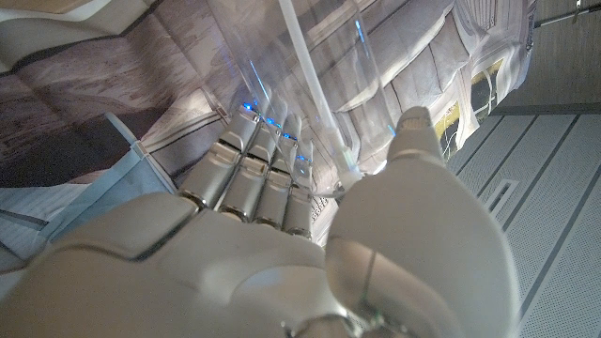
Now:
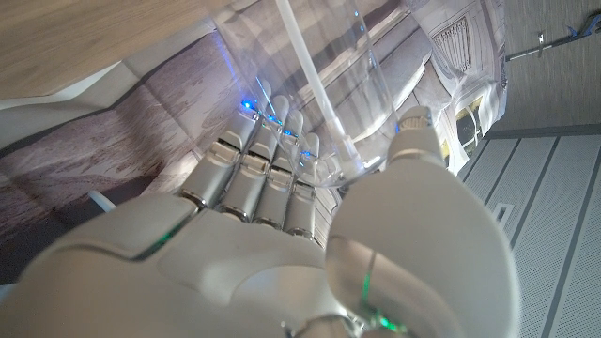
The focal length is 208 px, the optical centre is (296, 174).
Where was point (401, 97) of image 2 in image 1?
[416, 49]
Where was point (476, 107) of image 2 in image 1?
[495, 71]
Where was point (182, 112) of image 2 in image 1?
[191, 46]
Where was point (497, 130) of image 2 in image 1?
[513, 105]
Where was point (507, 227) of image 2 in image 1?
[509, 202]
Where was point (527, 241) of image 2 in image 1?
[526, 216]
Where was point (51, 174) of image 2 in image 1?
[69, 89]
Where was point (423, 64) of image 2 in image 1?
[444, 16]
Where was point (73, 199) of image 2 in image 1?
[92, 117]
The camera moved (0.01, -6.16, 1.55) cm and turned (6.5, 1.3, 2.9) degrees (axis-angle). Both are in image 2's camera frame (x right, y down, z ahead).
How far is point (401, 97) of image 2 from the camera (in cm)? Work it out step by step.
Same point in image 1: (416, 49)
Lens distortion: small, but non-square pixels can throw off triangulation
Depth: about 59.7 cm
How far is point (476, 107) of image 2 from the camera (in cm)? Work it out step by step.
Same point in image 1: (495, 71)
Lens distortion: small, but non-square pixels can throw off triangulation
Depth: about 85.9 cm
